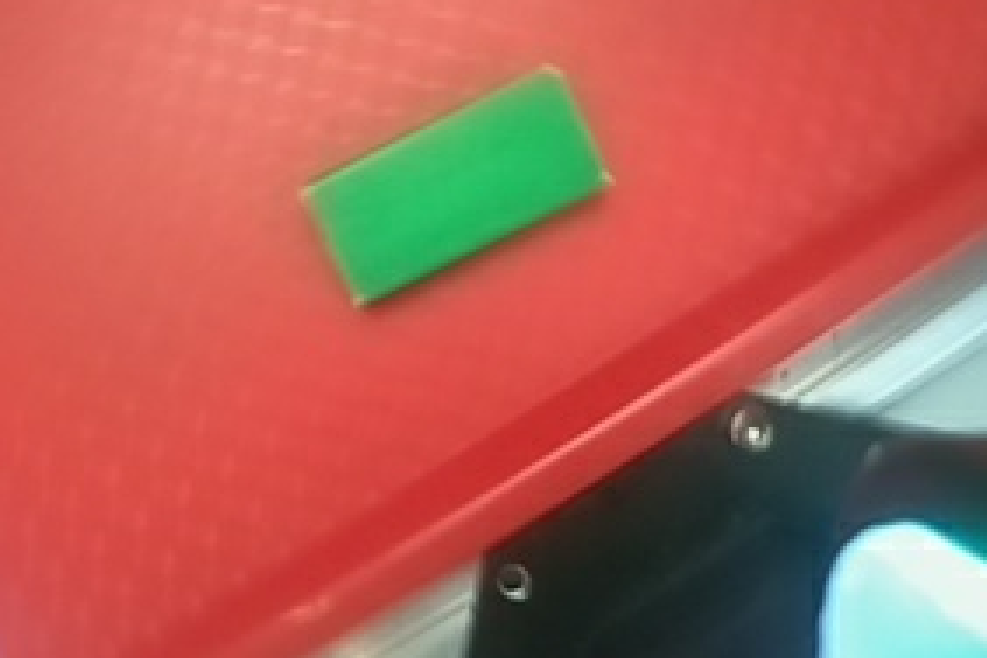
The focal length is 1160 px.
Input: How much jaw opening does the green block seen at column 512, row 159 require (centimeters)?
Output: 3 centimeters
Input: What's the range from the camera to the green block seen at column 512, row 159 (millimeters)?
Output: 252 millimeters
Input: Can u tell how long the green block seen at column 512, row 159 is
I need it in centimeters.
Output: 6 centimeters
